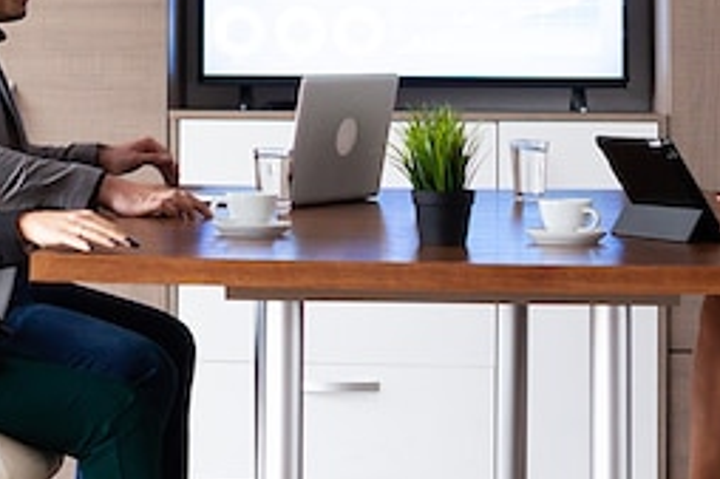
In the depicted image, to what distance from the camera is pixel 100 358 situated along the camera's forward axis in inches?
152

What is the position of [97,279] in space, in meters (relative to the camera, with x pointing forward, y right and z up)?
(2.72, -0.33, -0.05)

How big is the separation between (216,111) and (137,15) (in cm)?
31

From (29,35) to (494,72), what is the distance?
1.17 metres

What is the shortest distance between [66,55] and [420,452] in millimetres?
1306

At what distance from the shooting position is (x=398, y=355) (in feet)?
17.2

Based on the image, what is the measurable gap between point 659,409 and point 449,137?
2278 mm

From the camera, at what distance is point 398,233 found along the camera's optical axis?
3.18 m

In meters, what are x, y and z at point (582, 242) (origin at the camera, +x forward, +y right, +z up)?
(2.97, 0.31, 0.00)

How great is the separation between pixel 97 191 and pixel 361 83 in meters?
0.50

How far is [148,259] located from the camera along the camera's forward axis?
2.73m

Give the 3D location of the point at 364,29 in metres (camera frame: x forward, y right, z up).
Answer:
(5.50, 0.01, 0.54)

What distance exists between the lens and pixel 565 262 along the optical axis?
107 inches

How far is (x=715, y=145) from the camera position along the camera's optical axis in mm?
5137

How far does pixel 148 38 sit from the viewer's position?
5306 millimetres

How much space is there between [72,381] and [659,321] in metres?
2.31

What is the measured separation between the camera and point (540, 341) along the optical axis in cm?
523

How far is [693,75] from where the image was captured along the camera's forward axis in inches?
202
